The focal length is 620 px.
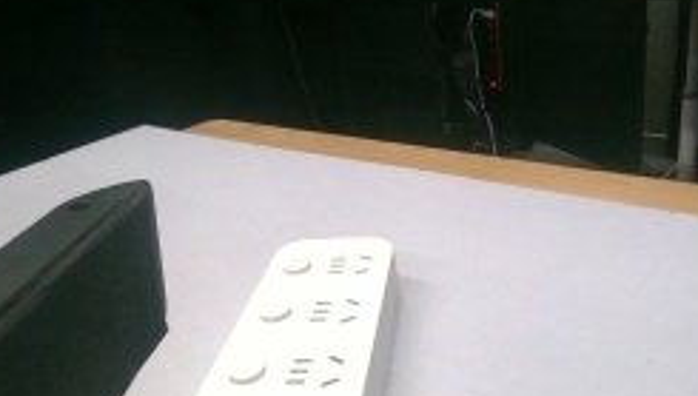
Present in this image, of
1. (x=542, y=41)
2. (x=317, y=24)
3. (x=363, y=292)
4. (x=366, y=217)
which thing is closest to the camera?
(x=363, y=292)

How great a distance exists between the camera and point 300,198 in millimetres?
513

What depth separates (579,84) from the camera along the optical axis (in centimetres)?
204.8

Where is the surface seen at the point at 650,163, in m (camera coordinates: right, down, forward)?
(0.990, -0.112, 1.968)

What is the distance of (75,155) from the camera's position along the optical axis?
0.699 metres

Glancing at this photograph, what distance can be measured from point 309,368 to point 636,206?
285 millimetres

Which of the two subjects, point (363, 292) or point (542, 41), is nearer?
point (363, 292)

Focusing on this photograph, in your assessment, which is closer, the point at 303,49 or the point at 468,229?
the point at 468,229

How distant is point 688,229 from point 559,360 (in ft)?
0.546

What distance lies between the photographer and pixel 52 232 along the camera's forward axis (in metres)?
0.077

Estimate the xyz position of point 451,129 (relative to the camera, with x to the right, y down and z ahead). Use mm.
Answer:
(341, -228, 2030)

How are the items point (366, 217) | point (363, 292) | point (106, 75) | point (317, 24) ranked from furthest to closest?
point (317, 24)
point (106, 75)
point (366, 217)
point (363, 292)

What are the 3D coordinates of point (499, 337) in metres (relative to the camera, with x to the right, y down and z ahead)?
(0.077, 0.071, 0.315)

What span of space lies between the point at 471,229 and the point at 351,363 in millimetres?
189

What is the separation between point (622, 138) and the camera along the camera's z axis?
6.522ft

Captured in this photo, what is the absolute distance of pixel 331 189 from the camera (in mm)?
523

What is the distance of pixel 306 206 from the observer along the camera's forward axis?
49.5 centimetres

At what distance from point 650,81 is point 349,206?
1769mm

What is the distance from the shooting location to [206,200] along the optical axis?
531 mm

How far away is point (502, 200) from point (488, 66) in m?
1.803

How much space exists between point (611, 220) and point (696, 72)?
1.371m

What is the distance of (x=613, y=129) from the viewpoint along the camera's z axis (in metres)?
2.002

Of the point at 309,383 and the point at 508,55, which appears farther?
the point at 508,55
